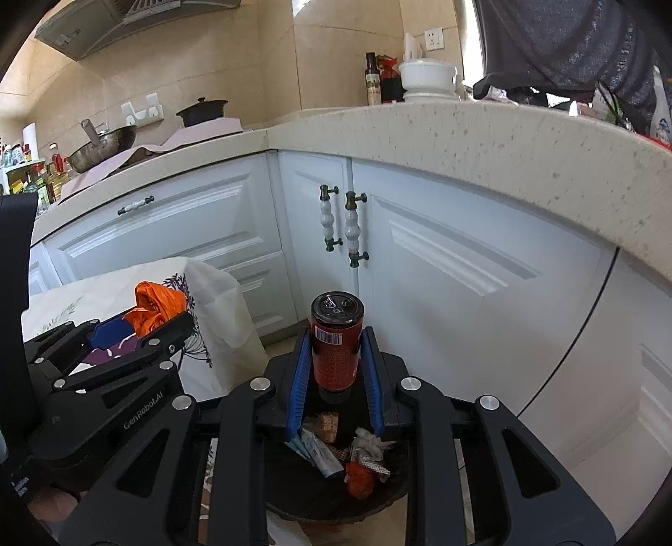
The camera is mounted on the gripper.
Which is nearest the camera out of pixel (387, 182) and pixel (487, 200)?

Closer: pixel (487, 200)

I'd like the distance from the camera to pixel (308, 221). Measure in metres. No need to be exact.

Somewhere near 0.60 m.

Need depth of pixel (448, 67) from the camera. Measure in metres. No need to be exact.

I'd say 0.52 m.

